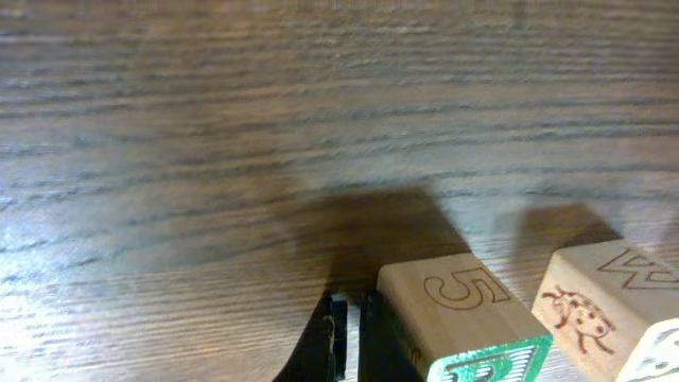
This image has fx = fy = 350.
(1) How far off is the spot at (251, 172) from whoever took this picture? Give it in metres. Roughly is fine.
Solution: Its depth is about 0.08 metres.
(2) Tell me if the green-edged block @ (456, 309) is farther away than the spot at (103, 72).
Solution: yep
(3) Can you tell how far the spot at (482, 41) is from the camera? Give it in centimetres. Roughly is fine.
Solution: 7 centimetres or so.
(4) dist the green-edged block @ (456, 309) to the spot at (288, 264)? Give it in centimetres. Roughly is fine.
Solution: Somewhere around 4 centimetres.
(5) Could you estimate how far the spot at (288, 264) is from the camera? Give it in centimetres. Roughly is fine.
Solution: It's 9 centimetres away.
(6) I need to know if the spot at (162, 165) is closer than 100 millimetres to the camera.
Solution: yep
